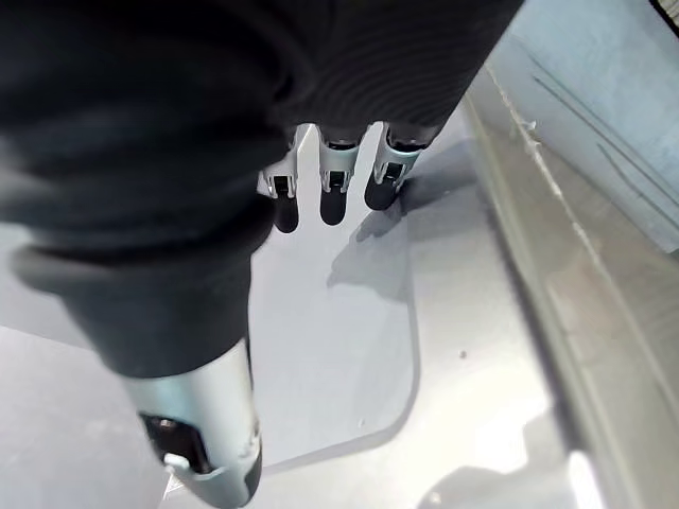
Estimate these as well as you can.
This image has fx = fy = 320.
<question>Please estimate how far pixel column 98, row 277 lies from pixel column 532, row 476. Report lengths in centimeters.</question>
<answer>Around 12.2 centimeters.</answer>
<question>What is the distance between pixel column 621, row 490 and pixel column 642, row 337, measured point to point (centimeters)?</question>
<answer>roughly 4.6 centimeters</answer>
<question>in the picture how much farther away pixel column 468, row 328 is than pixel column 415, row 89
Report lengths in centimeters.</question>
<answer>Looks like 5.8 centimeters.</answer>
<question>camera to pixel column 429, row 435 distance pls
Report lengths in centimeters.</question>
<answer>12.4 centimeters or so.</answer>
